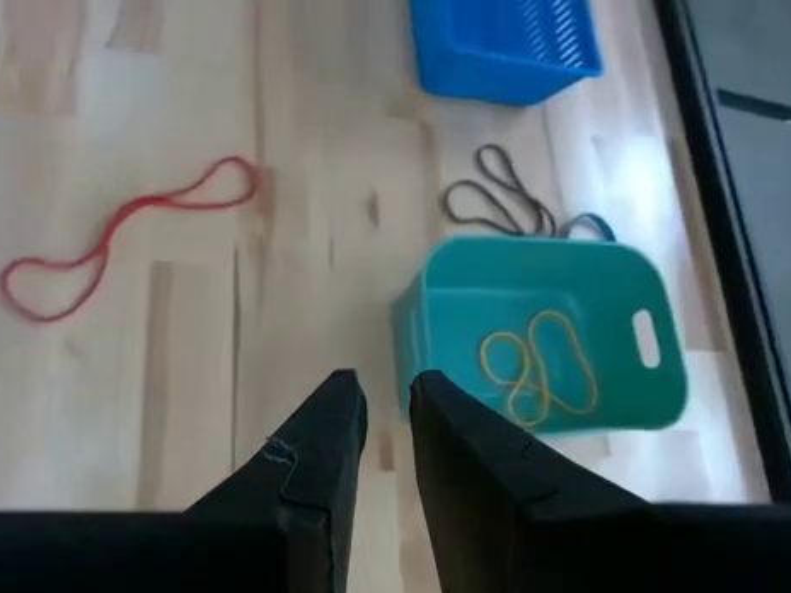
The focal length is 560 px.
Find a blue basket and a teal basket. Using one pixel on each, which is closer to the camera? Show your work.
Blue basket: at (527, 31), depth ≈ 40.9 cm
Teal basket: at (493, 280), depth ≈ 33.1 cm
Depths: 33.1 < 40.9
Closer: teal basket
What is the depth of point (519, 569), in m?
0.06
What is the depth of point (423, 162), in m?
0.36
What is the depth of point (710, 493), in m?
0.36
